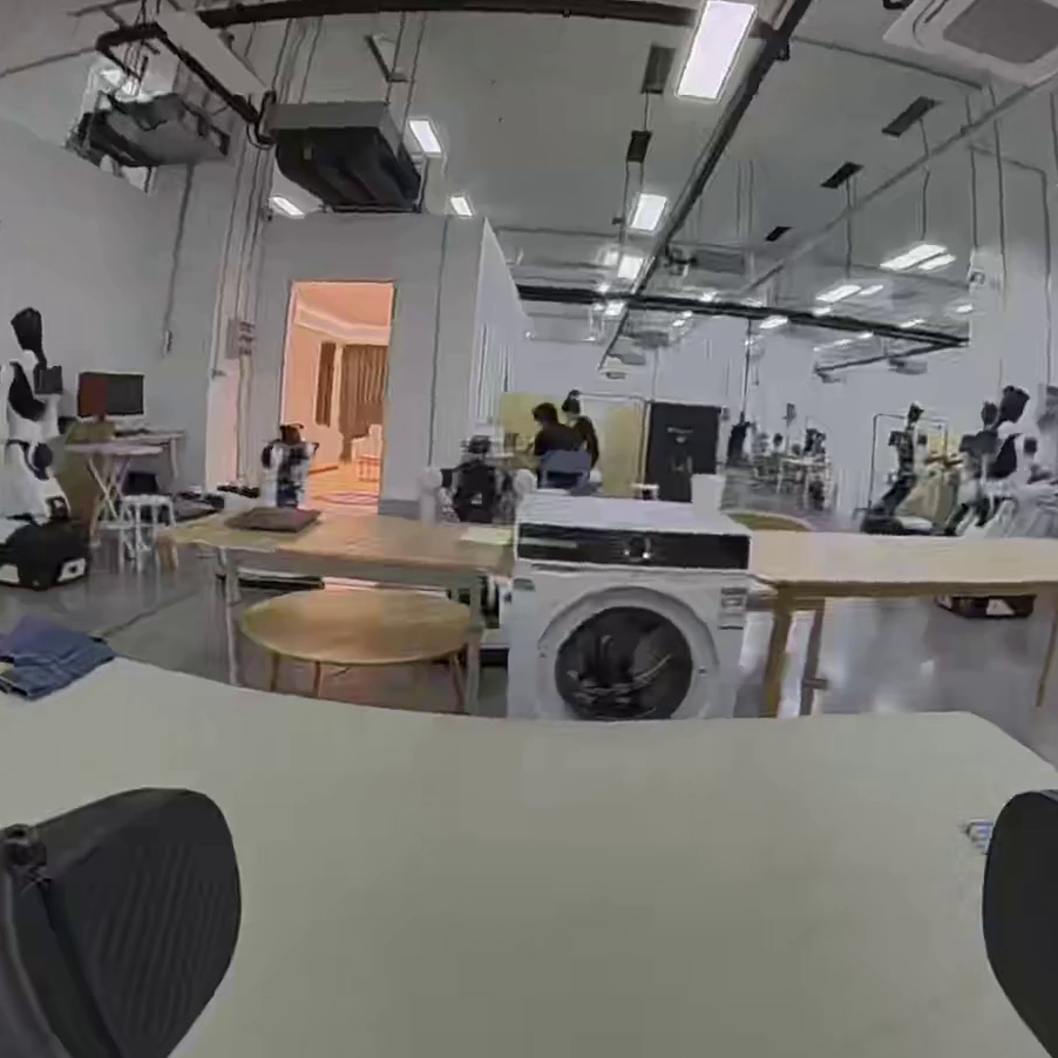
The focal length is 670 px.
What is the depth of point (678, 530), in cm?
160.0
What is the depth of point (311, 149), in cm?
482.4
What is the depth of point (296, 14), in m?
3.343
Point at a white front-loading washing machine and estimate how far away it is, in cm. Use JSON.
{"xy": [628, 604], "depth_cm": 159.9}
